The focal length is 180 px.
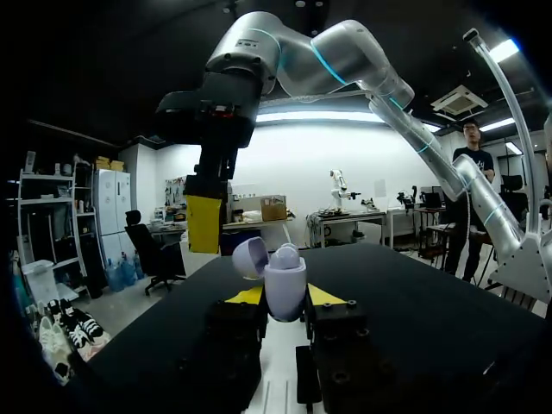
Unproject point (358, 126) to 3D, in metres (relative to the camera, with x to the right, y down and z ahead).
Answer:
(1.389, -1.813, 3.119)

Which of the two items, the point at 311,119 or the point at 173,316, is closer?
the point at 173,316

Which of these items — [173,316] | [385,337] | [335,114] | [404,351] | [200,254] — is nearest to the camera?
[404,351]

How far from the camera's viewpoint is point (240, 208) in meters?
3.032

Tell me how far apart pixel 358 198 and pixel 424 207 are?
3.973 feet

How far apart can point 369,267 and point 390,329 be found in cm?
27.3

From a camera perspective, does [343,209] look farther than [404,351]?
Yes

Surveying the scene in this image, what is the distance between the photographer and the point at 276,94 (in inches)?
103.08

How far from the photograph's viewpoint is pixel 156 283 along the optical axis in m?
1.900

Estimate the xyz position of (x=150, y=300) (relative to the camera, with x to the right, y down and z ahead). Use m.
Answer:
(-1.669, 1.008, 1.553)

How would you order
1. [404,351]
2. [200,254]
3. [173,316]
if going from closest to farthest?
[404,351]
[173,316]
[200,254]

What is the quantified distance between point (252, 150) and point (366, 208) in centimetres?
223.0

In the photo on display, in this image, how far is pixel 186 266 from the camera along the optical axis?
2031 mm

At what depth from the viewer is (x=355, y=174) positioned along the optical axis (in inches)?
122.72

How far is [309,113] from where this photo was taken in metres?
2.617

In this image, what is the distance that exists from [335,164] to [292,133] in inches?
38.78

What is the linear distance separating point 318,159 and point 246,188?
4.575 ft

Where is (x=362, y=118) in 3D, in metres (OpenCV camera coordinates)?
(1.316, -1.756, 2.705)

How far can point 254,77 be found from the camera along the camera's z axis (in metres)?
0.156

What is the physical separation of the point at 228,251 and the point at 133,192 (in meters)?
2.306

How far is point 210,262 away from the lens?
2.106 ft

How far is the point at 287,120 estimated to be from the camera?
3110 mm

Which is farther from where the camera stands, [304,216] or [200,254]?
[304,216]
